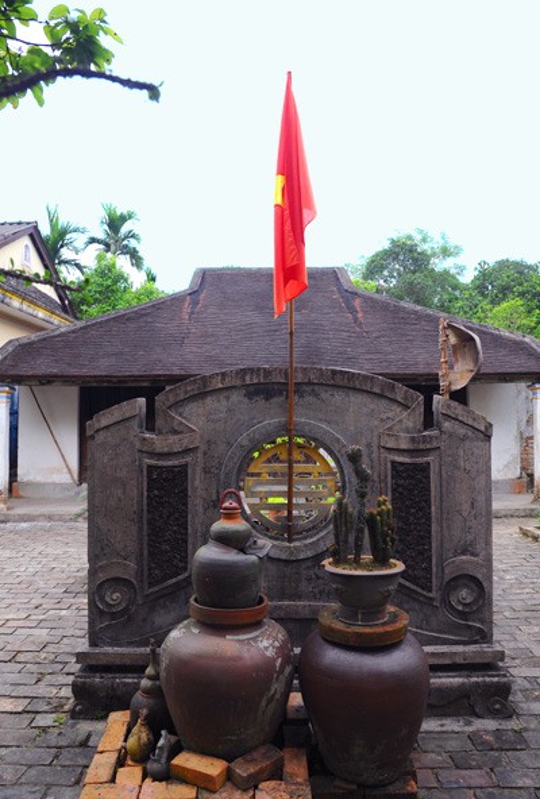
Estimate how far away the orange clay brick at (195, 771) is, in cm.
273.2
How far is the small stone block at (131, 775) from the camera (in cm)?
280.1
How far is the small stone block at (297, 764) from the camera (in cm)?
283.2
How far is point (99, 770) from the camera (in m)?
2.834
